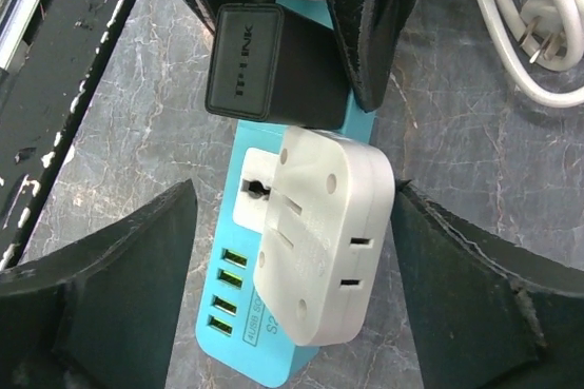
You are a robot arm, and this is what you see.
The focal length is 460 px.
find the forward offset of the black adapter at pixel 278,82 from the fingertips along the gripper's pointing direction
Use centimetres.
1.5 centimetres or so.
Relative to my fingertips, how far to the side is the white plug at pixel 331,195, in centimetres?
For the white plug at pixel 331,195: 1.2 centimetres right.
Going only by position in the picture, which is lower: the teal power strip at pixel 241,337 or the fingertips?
The teal power strip at pixel 241,337 is lower in the picture.
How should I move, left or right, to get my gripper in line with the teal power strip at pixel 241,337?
Left for the teal power strip at pixel 241,337.
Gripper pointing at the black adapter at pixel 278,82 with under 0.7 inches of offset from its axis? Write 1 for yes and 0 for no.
0
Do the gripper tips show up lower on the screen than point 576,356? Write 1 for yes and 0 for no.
0.
